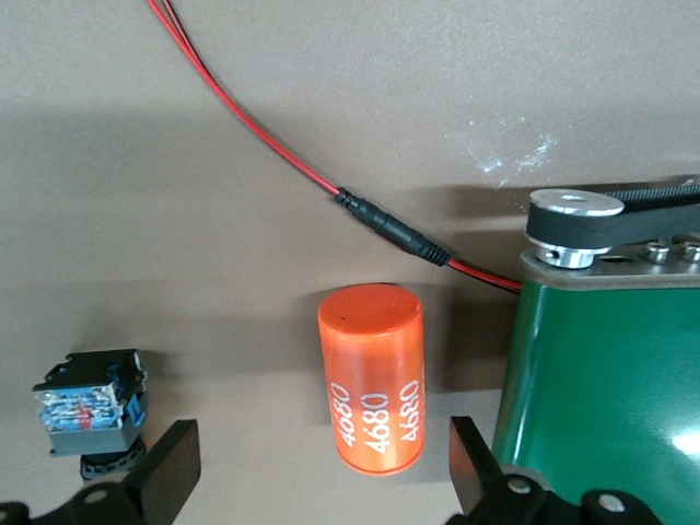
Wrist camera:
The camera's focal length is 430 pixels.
Input: What's the spatial distance between the surface at (269, 112) and the surface at (526, 398)? Answer in a sentence.
Output: They're about 0.152 meters apart.
Input: Locate the orange cylinder and estimate the distance from the camera (meters). (Use 'absent' if it's out of view.)
Output: (372, 391), 0.181 meters
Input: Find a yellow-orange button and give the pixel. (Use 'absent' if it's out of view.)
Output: absent
